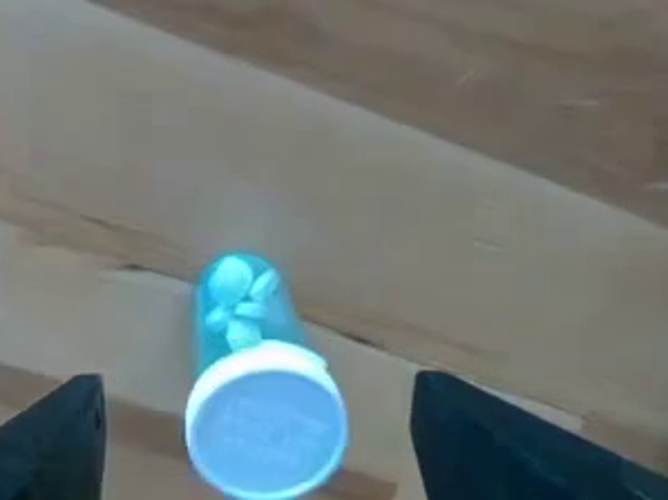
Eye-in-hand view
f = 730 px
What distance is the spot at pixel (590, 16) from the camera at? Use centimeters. 17.6 cm
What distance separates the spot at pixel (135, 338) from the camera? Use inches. 7.0 in
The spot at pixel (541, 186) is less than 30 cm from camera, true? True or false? true
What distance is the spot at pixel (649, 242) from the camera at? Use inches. 7.9 in
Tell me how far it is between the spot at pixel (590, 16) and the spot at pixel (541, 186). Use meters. 0.039 m
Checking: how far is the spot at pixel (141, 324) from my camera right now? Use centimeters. 17.8 cm
